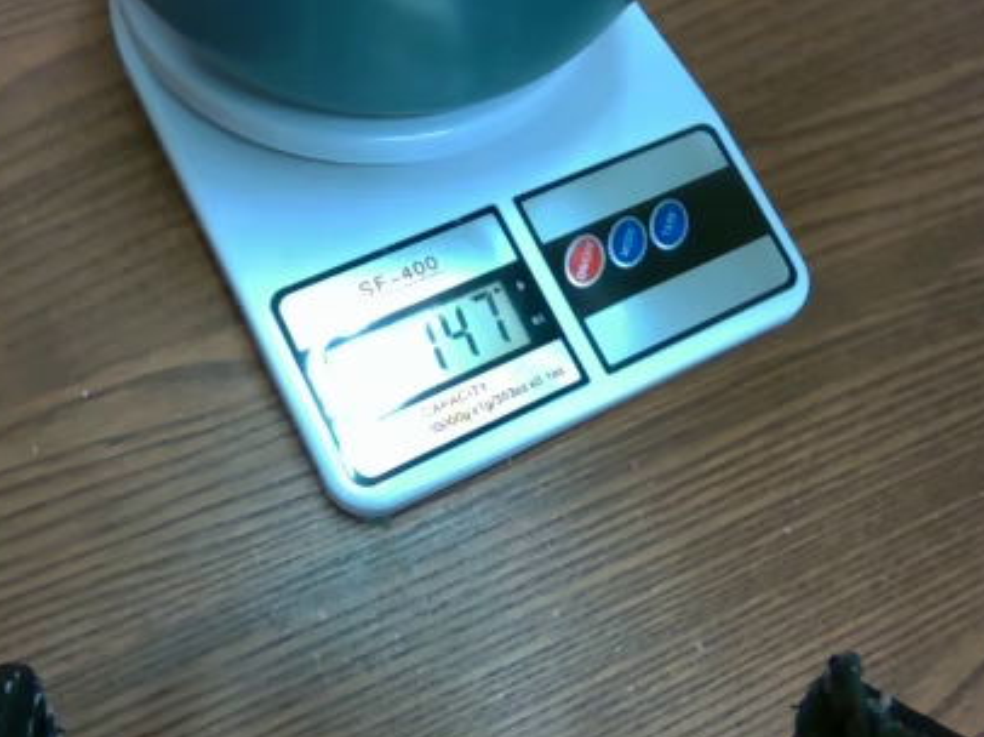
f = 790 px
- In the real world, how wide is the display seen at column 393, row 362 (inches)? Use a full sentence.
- A gripper closing on the display seen at column 393, row 362 needs an opening of about 0.8 inches.
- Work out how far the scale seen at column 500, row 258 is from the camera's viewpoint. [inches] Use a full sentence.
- Relative to the camera, the scale seen at column 500, row 258 sits at a depth of 8.4 inches.
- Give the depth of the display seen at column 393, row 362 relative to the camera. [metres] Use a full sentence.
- The distance from the camera to the display seen at column 393, row 362 is 0.203 metres.
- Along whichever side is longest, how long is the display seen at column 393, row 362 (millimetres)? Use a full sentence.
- Measured along its longest side, the display seen at column 393, row 362 is about 55 millimetres.
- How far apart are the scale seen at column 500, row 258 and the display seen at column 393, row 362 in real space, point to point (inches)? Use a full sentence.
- As the crow flies, the scale seen at column 500, row 258 to the display seen at column 393, row 362 is 1.7 inches.
